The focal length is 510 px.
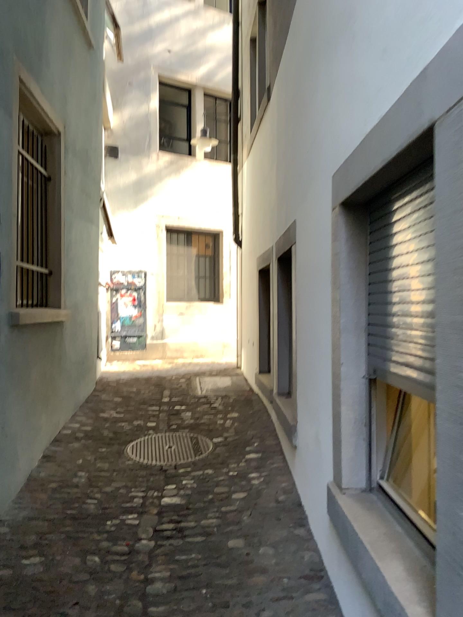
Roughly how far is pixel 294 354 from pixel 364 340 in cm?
150

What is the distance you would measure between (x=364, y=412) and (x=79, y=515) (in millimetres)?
1761

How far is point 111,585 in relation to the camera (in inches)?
89.2

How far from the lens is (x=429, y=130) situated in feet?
3.87

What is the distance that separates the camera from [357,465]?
6.73ft

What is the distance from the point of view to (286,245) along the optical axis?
3.89m

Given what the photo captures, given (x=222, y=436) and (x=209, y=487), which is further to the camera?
(x=222, y=436)

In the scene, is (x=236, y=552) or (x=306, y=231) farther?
(x=306, y=231)

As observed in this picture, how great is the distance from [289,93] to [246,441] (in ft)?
8.80

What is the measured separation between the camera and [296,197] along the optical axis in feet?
10.9

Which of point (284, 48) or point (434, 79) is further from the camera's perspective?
point (284, 48)

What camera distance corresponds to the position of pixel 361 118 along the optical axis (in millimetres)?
1693

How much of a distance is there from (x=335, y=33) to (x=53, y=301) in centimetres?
305

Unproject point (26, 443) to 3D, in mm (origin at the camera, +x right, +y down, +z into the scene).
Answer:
(-1340, 891, 3338)

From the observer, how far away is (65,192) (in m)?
4.61

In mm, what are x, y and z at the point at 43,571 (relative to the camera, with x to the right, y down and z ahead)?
(-864, 1210, 2344)

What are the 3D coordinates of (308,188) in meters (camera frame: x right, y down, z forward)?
(0.40, -0.62, 2.68)

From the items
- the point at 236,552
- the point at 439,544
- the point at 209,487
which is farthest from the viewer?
the point at 209,487

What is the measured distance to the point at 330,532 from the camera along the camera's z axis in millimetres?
2193

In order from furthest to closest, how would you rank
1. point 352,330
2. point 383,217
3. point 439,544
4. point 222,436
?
1. point 222,436
2. point 352,330
3. point 383,217
4. point 439,544

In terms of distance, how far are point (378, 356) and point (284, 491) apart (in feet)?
5.27

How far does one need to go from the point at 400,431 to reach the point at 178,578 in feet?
3.91

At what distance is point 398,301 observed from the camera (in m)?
1.66
